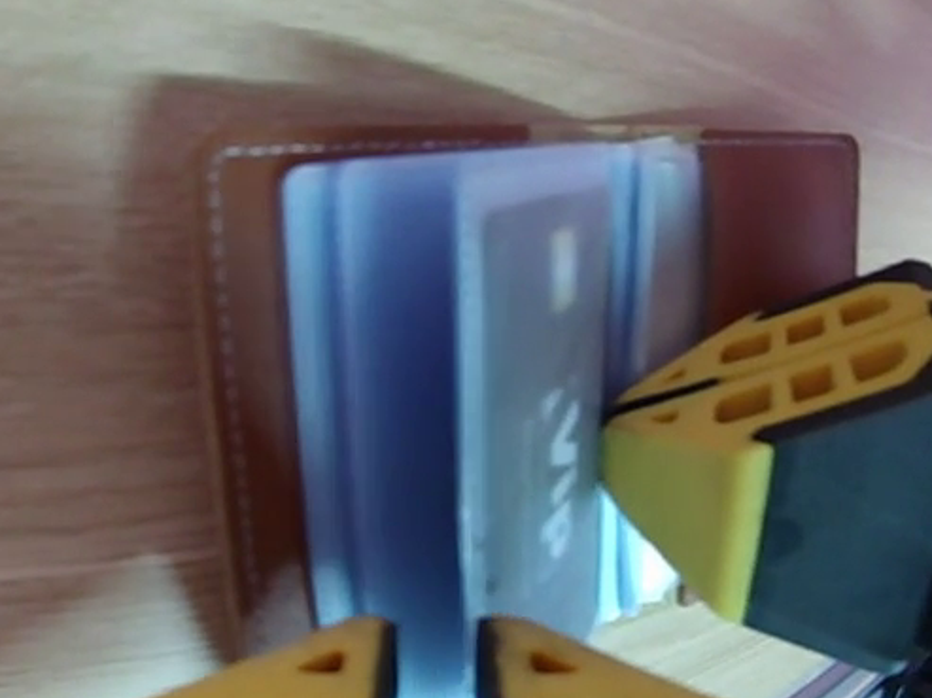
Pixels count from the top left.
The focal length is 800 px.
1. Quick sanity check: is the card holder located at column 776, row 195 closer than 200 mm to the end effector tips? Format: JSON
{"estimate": true}
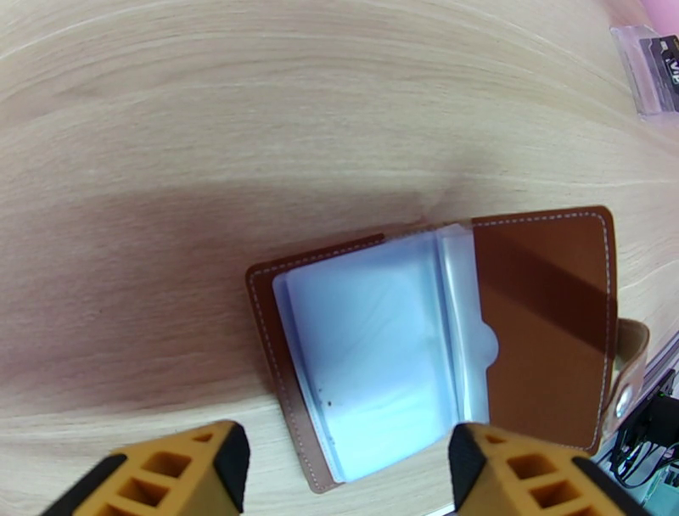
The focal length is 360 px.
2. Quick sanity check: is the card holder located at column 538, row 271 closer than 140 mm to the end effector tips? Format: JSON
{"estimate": true}
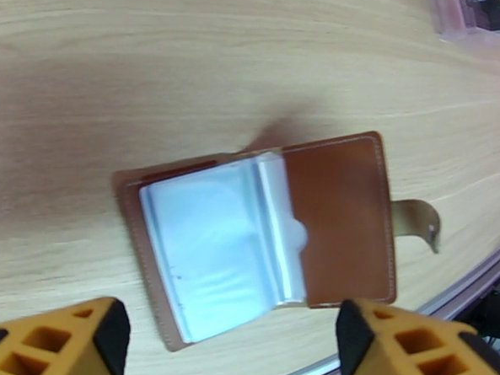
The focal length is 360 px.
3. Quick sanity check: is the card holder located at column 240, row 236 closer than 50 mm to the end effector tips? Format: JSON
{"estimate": false}
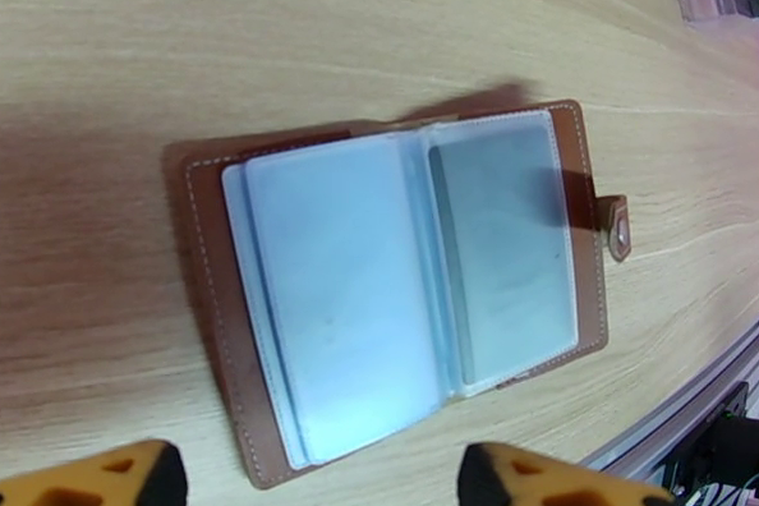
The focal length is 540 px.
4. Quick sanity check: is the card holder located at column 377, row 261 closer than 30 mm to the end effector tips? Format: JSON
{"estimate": false}
